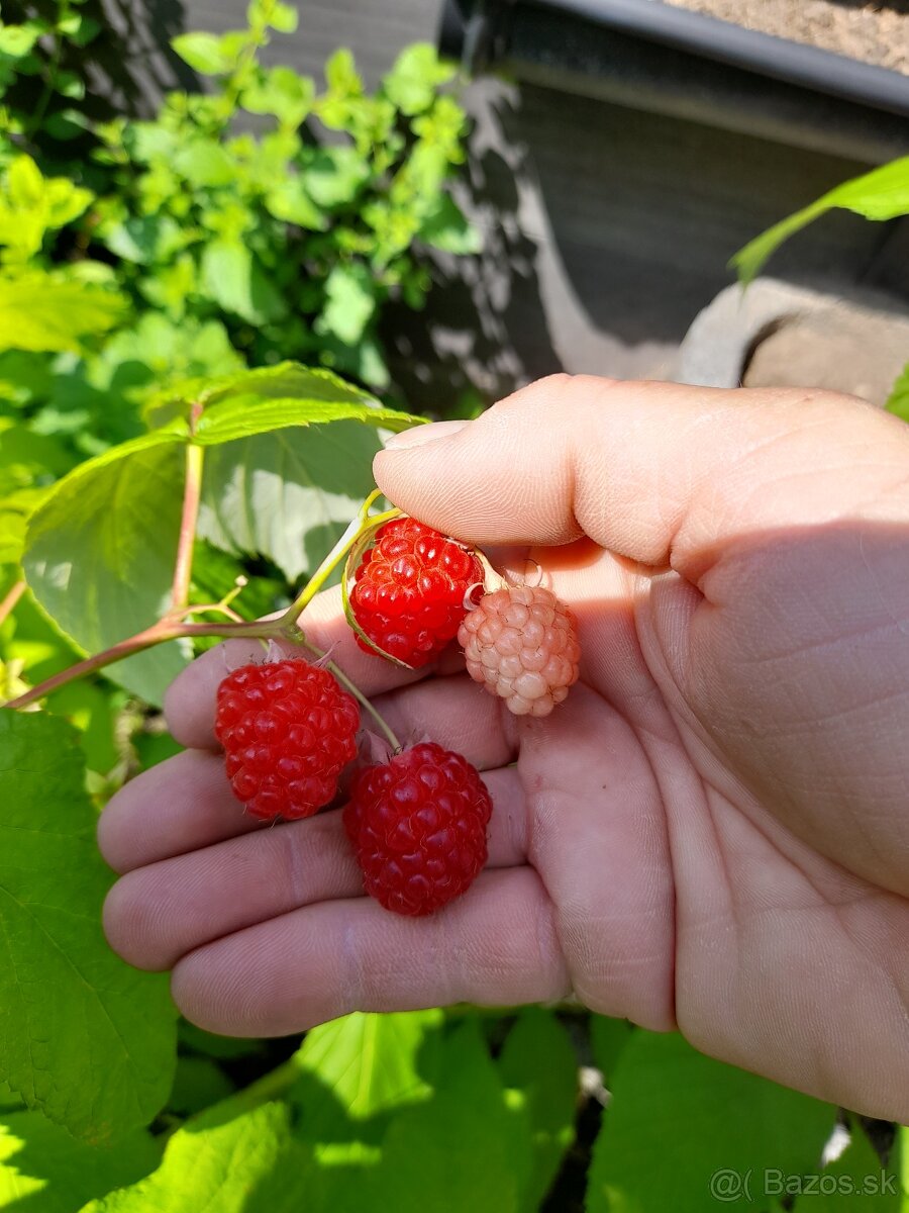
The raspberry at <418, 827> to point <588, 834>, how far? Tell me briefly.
My estimate is 1.1 inches.

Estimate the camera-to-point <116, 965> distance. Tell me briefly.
6.6 inches.

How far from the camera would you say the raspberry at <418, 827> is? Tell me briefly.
Close to 6.7 inches.

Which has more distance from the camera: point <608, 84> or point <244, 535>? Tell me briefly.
Point <608, 84> is the farther one.

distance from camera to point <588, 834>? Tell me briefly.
Roughly 7.3 inches.

